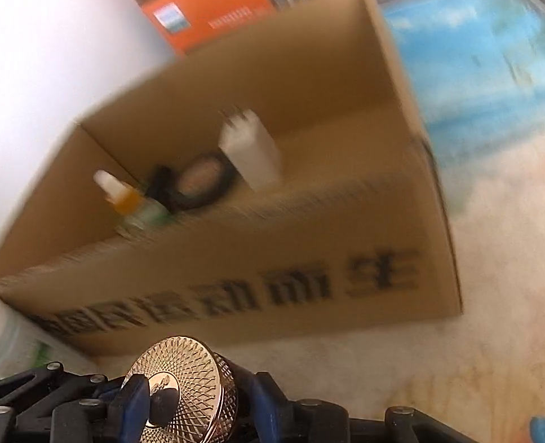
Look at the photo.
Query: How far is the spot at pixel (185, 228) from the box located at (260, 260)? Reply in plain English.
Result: 0.034 m
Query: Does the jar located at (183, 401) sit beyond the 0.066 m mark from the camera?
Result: yes
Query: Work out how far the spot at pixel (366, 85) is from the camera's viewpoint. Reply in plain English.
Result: Maybe 0.324 m.
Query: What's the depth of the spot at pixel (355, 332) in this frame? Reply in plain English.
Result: Looks like 0.216 m.
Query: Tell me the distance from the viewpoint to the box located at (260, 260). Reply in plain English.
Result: Its depth is about 0.175 m.
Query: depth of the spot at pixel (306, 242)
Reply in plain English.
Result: 0.163 m or so.
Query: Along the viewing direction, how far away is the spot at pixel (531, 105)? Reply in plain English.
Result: Close to 0.259 m.
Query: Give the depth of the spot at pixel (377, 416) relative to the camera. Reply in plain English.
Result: I'd estimate 0.179 m.
